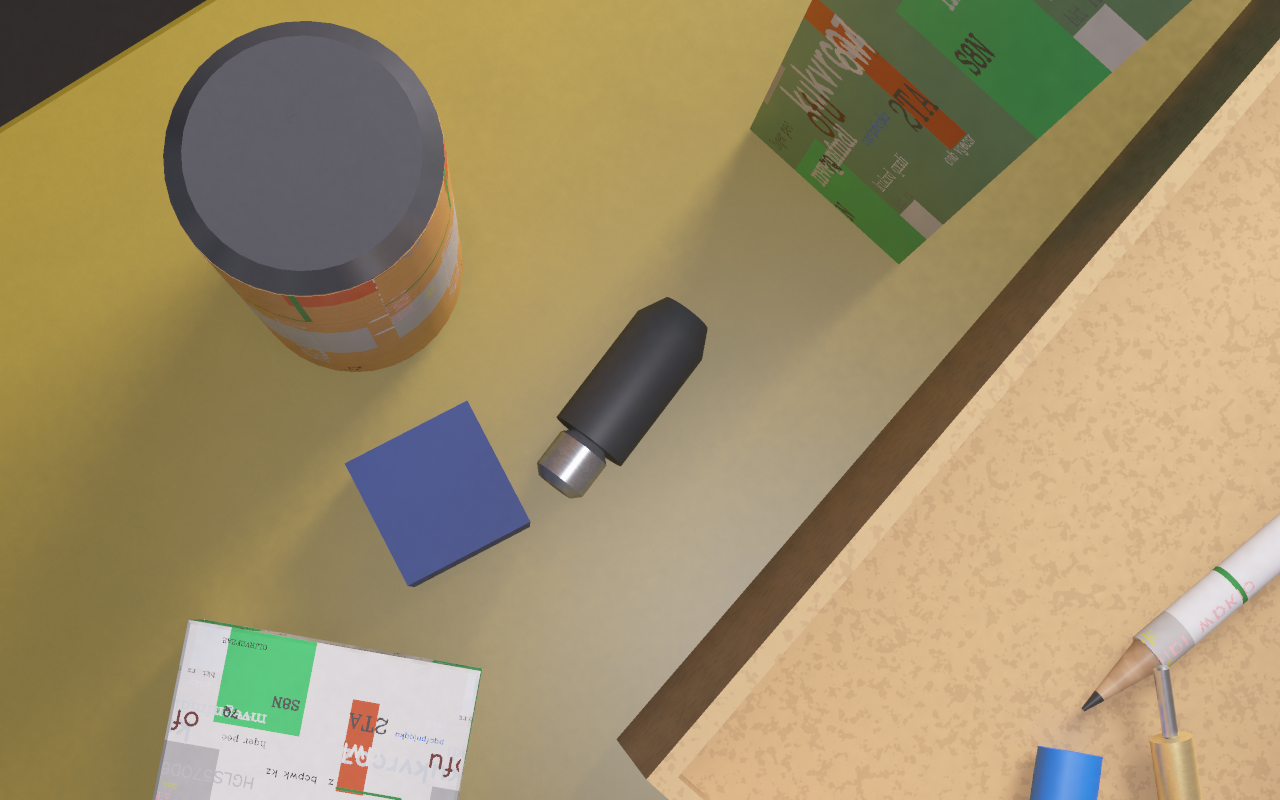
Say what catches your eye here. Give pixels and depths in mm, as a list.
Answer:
- block [438,494]: 480 mm
- plug [624,395]: 497 mm

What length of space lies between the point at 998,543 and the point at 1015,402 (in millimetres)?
36

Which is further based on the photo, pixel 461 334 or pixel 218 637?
pixel 461 334

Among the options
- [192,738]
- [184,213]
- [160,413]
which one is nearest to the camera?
[184,213]

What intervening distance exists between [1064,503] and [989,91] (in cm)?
16.5

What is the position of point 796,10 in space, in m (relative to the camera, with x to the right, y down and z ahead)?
(0.041, -0.101, 0.530)

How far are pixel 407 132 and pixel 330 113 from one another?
0.015 meters

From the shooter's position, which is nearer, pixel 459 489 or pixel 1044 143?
pixel 459 489

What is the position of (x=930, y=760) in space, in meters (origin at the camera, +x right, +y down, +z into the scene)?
(0.072, 0.090, 0.510)

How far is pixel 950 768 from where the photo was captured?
51.0cm

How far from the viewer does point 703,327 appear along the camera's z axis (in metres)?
0.506

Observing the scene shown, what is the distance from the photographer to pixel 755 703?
509 millimetres

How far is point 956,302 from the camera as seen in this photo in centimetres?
52.5

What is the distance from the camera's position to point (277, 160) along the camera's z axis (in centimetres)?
38.3

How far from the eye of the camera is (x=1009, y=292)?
0.504 meters

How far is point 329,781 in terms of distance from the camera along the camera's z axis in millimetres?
477

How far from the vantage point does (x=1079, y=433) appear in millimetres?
520

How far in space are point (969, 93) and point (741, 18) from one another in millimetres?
149
